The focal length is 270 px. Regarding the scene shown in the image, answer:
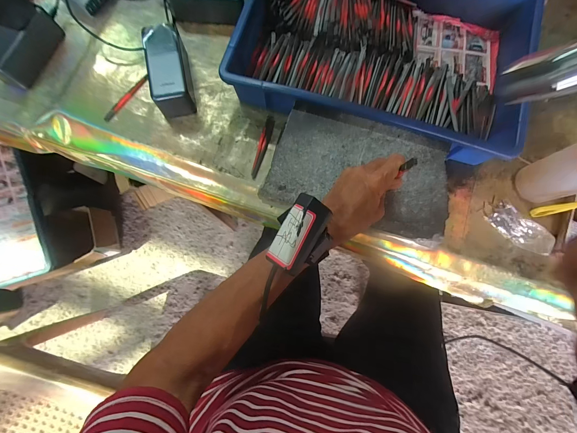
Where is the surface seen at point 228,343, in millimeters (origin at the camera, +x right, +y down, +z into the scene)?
(-56, 117, 250)

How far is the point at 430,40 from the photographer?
0.467m

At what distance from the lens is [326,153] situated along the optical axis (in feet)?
1.225

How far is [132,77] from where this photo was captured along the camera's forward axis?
449mm

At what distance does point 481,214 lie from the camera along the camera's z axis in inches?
16.41

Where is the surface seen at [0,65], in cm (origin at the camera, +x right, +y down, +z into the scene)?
(-43.7, -22.8, 41.1)

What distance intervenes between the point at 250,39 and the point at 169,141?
203mm

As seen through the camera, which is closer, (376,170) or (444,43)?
(376,170)

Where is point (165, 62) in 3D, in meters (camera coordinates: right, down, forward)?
(-0.184, -0.229, 0.403)

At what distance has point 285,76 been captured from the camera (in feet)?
1.388

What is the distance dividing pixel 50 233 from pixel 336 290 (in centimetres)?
85.6

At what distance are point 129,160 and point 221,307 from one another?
31.8cm

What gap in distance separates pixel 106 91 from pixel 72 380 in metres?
0.513

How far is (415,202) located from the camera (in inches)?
14.21

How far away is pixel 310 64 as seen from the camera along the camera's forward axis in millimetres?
429

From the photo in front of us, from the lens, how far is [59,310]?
854mm

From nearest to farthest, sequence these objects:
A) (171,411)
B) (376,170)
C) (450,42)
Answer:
1. (171,411)
2. (376,170)
3. (450,42)

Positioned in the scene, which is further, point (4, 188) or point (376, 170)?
point (4, 188)

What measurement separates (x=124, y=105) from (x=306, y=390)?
485mm

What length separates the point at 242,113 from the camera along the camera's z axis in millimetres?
444

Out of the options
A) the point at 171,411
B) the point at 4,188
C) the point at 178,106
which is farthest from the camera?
the point at 4,188

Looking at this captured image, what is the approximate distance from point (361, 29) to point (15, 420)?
0.883 m
